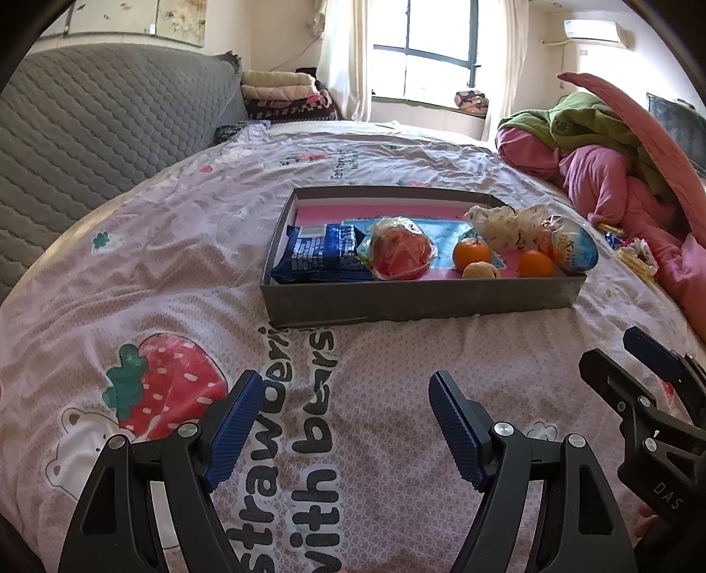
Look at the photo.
Query: Checking: how far is pixel (238, 290) from my camera right now, in centimeters? Answer in JSON.
Result: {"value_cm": 22.4}
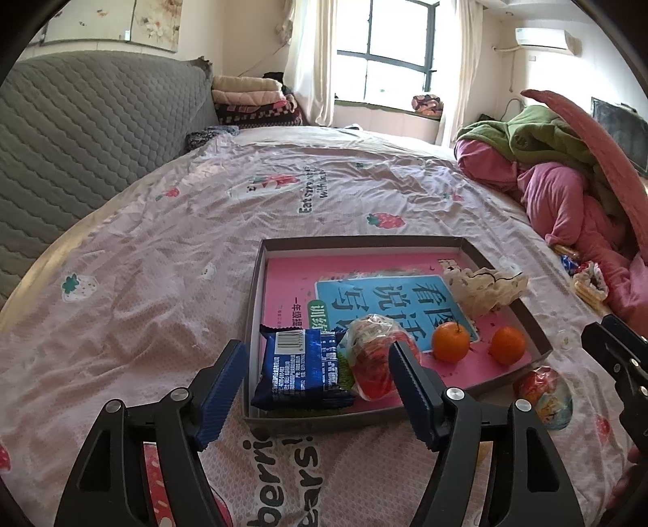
Query: Checking: how far is pixel (262, 279) from my camera right now, in centimeters? Answer in JSON.
Result: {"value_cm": 27.9}
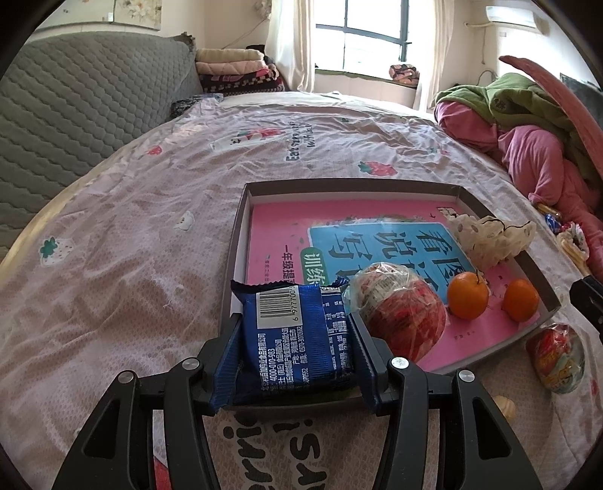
Query: Checking: how far is pixel (403, 356) from my camera right now, in centimeters? Answer in JSON.
Result: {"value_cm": 10.8}
